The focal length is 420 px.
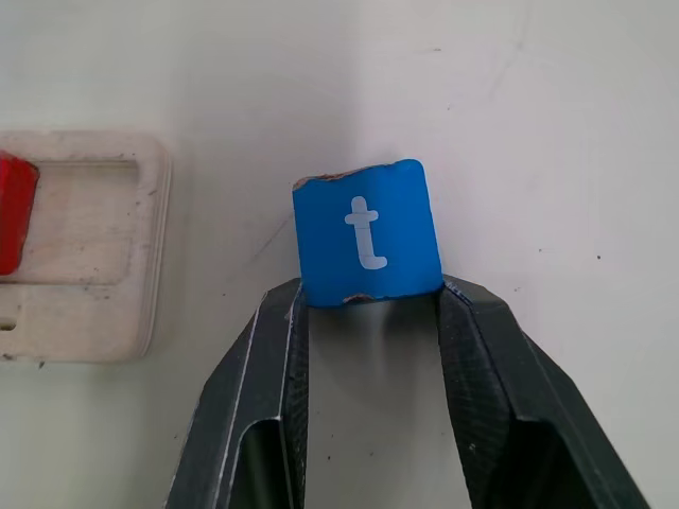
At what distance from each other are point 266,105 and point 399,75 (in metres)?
0.038

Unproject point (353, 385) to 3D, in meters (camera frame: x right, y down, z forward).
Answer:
(0.005, 0.031, 0.100)

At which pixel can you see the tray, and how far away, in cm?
(79, 260), 10.8 cm

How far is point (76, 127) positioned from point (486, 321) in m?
0.118

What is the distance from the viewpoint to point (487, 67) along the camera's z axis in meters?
0.118

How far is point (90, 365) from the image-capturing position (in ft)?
0.337

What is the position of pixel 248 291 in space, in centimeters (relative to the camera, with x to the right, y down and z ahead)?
(-2.2, 0.9, 10.7)

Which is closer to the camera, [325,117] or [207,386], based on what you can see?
[207,386]

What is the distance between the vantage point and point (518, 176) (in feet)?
0.358

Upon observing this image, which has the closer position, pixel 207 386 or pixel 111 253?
pixel 207 386

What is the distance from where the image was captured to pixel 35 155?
11.1cm

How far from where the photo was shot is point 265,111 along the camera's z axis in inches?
4.60

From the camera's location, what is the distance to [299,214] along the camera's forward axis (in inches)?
3.73

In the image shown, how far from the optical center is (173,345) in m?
0.103

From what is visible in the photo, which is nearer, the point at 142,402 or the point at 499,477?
the point at 499,477

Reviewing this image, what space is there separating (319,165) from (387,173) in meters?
0.026

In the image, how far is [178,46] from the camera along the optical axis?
122 millimetres
